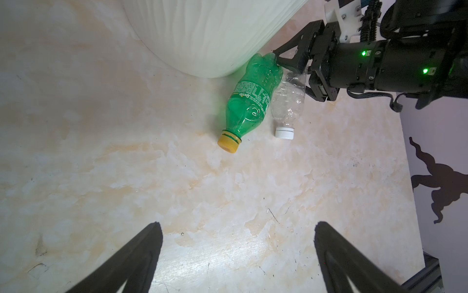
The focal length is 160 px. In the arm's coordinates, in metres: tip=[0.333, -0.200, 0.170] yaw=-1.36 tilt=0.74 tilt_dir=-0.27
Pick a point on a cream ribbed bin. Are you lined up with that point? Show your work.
Cream ribbed bin: at (215, 38)
Going straight down, the gripper lands at: (191, 196)
Offset right in the picture ≈ 0.002 m
Offset up in the picture ≈ 0.165 m
Picture right, in the arm's axes = (cos(yaw), sin(yaw)) = (cos(-1.36), sin(-1.36)) = (0.209, -0.978)
Picture up, in the arm's axes = (-sin(yaw), cos(yaw)) = (0.978, 0.209)
Move = offset right · picture right + offset up · picture up = 0.002 · (0.209, -0.978) + 0.165 · (0.978, 0.209) = (0.162, 0.033) m
New position = tip + move = (0.333, -0.200) + (0.162, 0.033) = (0.495, -0.167) m
Distance to move = √(0.162² + 0.033²) = 0.165 m
Lined up (within 0.02 m)? 0.165 ≥ 0.02, so no
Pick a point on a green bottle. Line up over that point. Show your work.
Green bottle: at (250, 101)
Going straight down, the gripper lands at: (191, 196)
Offset right in the picture ≈ 0.065 m
Offset up in the picture ≈ 0.123 m
Picture right, in the arm's axes = (cos(yaw), sin(yaw)) = (cos(-1.36), sin(-1.36)) = (0.209, -0.978)
Picture up, in the arm's axes = (-sin(yaw), cos(yaw)) = (0.978, 0.209)
Move = offset right · picture right + offset up · picture up = 0.065 · (0.209, -0.978) + 0.123 · (0.978, 0.209) = (0.134, -0.038) m
New position = tip + move = (0.333, -0.200) + (0.134, -0.038) = (0.467, -0.238) m
Distance to move = √(0.134² + (-0.038)²) = 0.139 m
Lined up to begin with (within 0.02 m)? 0.139 ≥ 0.02, so no
